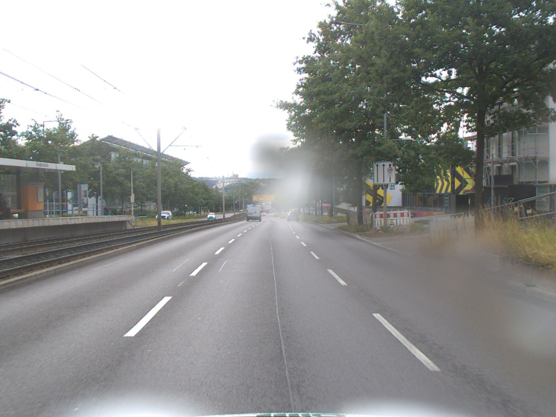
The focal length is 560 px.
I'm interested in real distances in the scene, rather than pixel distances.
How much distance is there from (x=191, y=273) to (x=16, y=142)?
51.1 m

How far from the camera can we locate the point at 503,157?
40212mm

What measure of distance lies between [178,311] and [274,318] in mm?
1421

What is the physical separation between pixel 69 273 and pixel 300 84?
30204 mm

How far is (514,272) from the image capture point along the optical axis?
12.2 metres

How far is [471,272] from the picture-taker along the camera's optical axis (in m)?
13.6

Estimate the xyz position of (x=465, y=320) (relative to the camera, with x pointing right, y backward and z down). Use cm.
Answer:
(259, -779, 148)

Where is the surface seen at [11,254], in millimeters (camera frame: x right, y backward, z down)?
(-9591, -20121, 1583)

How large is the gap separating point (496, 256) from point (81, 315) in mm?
9639

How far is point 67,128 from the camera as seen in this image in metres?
66.5

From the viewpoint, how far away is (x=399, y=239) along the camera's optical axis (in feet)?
85.2

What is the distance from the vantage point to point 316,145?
36432 mm

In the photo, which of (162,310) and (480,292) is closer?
(162,310)

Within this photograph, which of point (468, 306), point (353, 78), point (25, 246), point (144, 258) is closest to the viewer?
point (468, 306)

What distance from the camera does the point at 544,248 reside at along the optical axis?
37.4 ft

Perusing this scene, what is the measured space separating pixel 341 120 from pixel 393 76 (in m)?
19.1

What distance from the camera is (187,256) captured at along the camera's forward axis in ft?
56.6

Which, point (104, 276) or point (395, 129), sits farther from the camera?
point (395, 129)

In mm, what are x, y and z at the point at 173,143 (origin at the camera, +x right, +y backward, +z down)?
(-7756, -41366, -4575)

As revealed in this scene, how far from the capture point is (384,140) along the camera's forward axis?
31.6 m

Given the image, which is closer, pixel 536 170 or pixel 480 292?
pixel 480 292

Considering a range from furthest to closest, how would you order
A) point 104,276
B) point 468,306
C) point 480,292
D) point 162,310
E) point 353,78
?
point 353,78 > point 104,276 > point 480,292 > point 468,306 > point 162,310

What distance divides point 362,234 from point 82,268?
2059 centimetres
